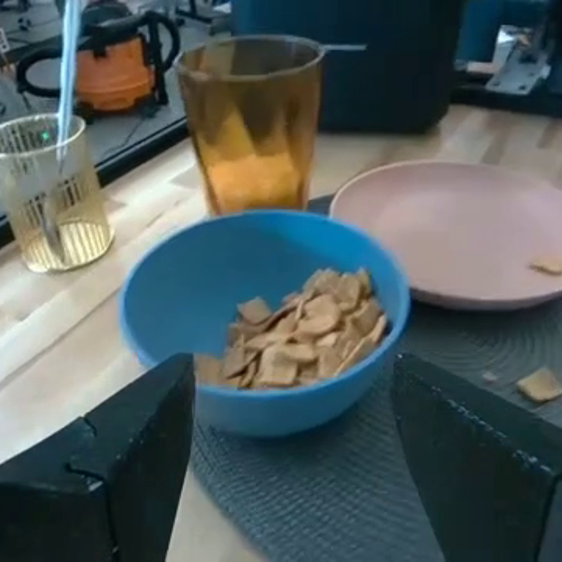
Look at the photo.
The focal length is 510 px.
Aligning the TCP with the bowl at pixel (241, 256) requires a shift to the left.
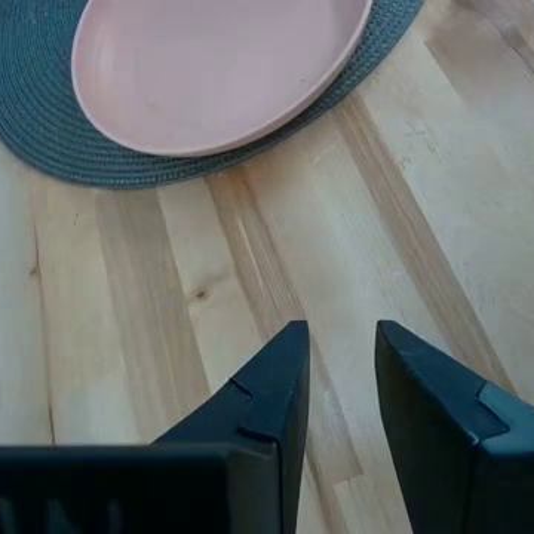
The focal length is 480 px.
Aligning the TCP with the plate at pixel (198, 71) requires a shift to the left.
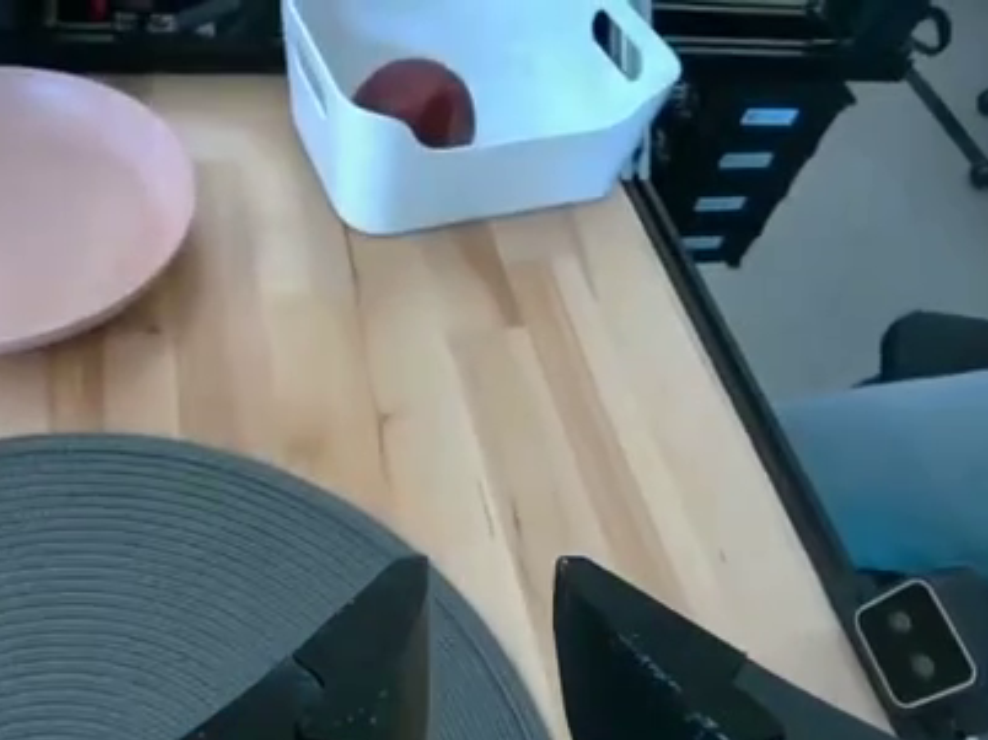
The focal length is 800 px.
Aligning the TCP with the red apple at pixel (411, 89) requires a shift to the left.
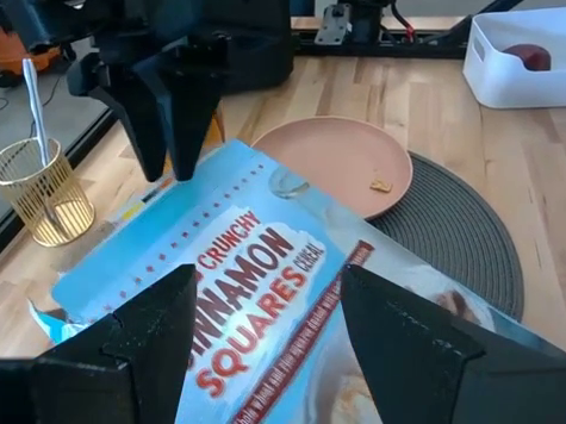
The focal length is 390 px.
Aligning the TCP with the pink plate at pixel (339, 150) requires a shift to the right.
